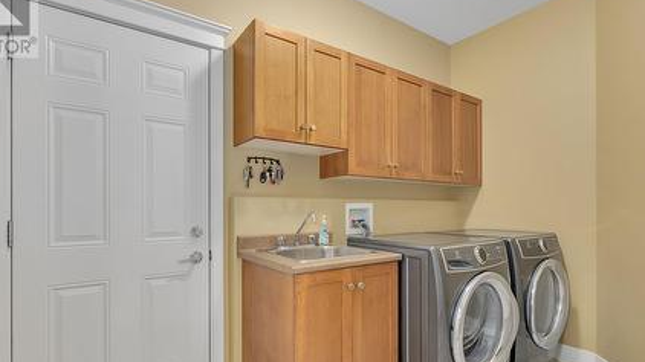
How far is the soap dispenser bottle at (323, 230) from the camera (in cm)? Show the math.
Opposite edges: (324, 214), (323, 246)
Physical size: about 21.1 cm
Apparent size = sqrt((324 - 323)^2 + (246 - 214)^2) = 32 px
Focal length: about 320 px
Depth = focal length * physical size / apparent size = 320 * 21.1 / 32 = 211.0 cm
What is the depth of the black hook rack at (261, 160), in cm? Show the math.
Opposite edges: (246, 159), (280, 161)
Physical size: about 21.6 cm
Apparent size = sqrt((280 - 246)^2 + (161 - 159)^2) = 34 px
Depth = focal length * physical size / apparent size = 320 * 21.6 / 34 = 203.3 cm
